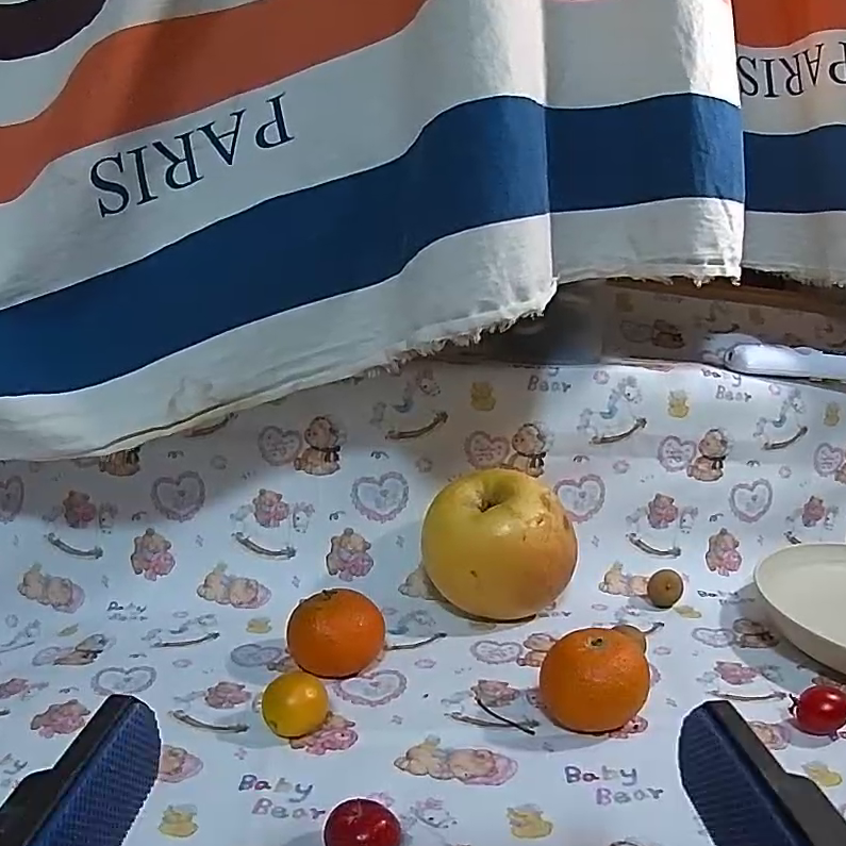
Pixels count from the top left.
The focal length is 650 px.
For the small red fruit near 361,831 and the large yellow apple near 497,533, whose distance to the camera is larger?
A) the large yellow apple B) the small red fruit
A) the large yellow apple
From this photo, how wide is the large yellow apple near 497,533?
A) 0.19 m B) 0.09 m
B) 0.09 m
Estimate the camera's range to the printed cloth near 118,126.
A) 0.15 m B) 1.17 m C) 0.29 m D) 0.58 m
C) 0.29 m
